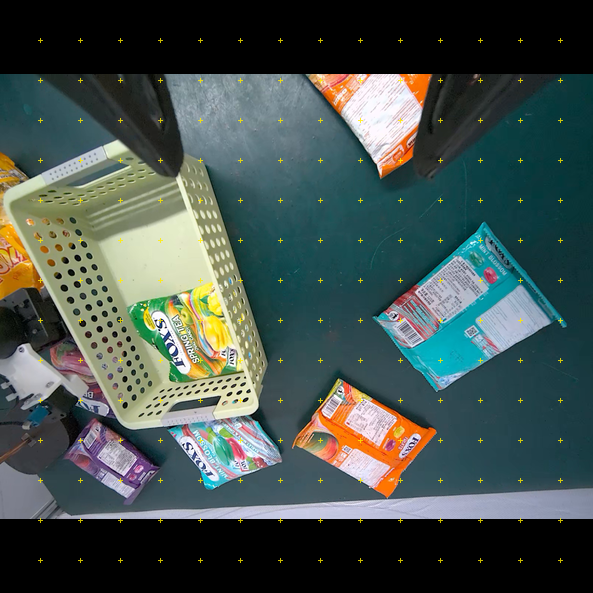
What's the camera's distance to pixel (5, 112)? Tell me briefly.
Pixel (5, 112) appears at a camera distance of 32.1 centimetres.
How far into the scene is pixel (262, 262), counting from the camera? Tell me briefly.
The camera is separated from pixel (262, 262) by 32.3 centimetres.
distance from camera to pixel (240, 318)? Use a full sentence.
From where the picture was taken, pixel (240, 318) is about 29.8 centimetres away.
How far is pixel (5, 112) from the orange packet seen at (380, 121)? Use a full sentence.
A straight line from pixel (5, 112) to the orange packet seen at (380, 121) would be 45.7 centimetres long.
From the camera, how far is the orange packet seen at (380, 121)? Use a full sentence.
The distance between the lens and the orange packet seen at (380, 121) is 24.5 centimetres.
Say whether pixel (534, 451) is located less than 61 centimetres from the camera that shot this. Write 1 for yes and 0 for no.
1
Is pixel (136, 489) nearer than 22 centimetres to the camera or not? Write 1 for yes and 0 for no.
0
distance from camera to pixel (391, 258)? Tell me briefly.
The camera sees pixel (391, 258) at a depth of 29.9 centimetres.
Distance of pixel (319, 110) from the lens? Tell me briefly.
Pixel (319, 110) is at a depth of 27.0 centimetres.
